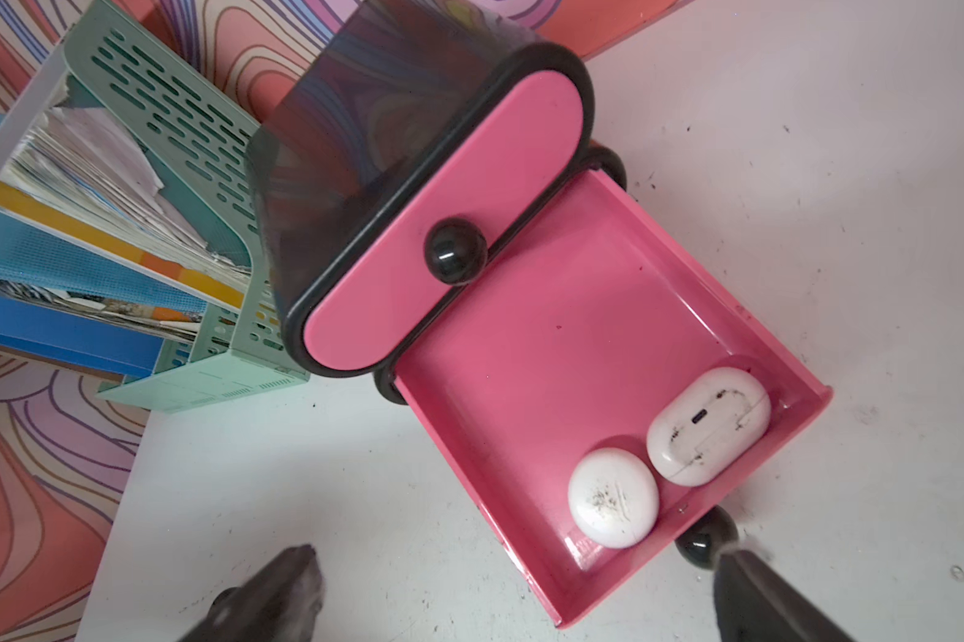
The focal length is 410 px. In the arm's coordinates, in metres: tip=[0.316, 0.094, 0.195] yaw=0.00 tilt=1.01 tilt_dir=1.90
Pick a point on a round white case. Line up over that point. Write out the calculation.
Round white case: at (611, 496)
Spot straight below the gripper: (673, 566)
Error right in the picture ≈ -0.019 m
Error up in the picture ≈ 0.032 m
Picture right, in the arm's axes = (cos(yaw), sin(yaw)) = (cos(0.00), sin(0.00)) = (1.000, 0.000)
Picture up, in the arm's axes = (-sin(yaw), cos(yaw)) = (0.000, 1.000)
Move = error right · picture right + error up · picture up = -0.019 · (1.000, 0.000) + 0.032 · (0.000, 1.000) = (-0.019, 0.032) m
Goal = tip + move = (0.316, 0.094) + (-0.019, 0.032) = (0.297, 0.126) m
Length of the move = √((-0.019)² + 0.032²) = 0.037 m
Lined up before moving (within 0.02 m)? 0.037 ≥ 0.02, so no
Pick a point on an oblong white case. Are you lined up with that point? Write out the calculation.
Oblong white case: at (706, 424)
Spot straight below the gripper: (673, 566)
Error right in the picture ≈ 0.035 m
Error up in the picture ≈ 0.061 m
Picture right, in the arm's axes = (cos(yaw), sin(yaw)) = (cos(0.00), sin(0.00)) = (1.000, 0.000)
Picture up, in the arm's axes = (-sin(yaw), cos(yaw)) = (0.000, 1.000)
Move = error right · picture right + error up · picture up = 0.035 · (1.000, 0.000) + 0.061 · (0.000, 1.000) = (0.035, 0.061) m
Goal = tip + move = (0.316, 0.094) + (0.035, 0.061) = (0.351, 0.155) m
Length of the move = √(0.035² + 0.061²) = 0.070 m
Lined up (within 0.02 m)? 0.070 ≥ 0.02, so no
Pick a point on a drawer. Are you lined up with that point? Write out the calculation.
Drawer: at (530, 330)
Spot straight below the gripper: (673, 566)
Error right in the picture ≈ -0.060 m
Error up in the picture ≈ 0.128 m
Picture right, in the arm's axes = (cos(yaw), sin(yaw)) = (cos(0.00), sin(0.00)) = (1.000, 0.000)
Picture up, in the arm's axes = (-sin(yaw), cos(yaw)) = (0.000, 1.000)
Move = error right · picture right + error up · picture up = -0.060 · (1.000, 0.000) + 0.128 · (0.000, 1.000) = (-0.060, 0.128) m
Goal = tip + move = (0.316, 0.094) + (-0.060, 0.128) = (0.256, 0.222) m
Length of the move = √((-0.060)² + 0.128²) = 0.141 m
Lined up (within 0.02 m)? 0.141 ≥ 0.02, so no
